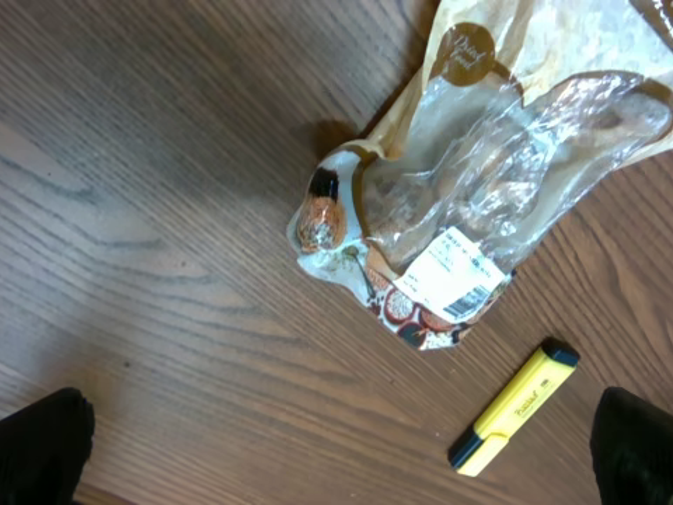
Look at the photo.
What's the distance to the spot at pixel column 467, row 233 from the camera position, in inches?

about 8.1 inches

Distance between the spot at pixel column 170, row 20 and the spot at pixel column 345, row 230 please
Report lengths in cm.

about 10.9 centimetres

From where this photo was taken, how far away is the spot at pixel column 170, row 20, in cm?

about 17.7 centimetres

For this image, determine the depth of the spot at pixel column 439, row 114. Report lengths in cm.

about 18.9 centimetres

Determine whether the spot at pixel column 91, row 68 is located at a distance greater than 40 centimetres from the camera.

no

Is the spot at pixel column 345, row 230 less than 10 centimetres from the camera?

no

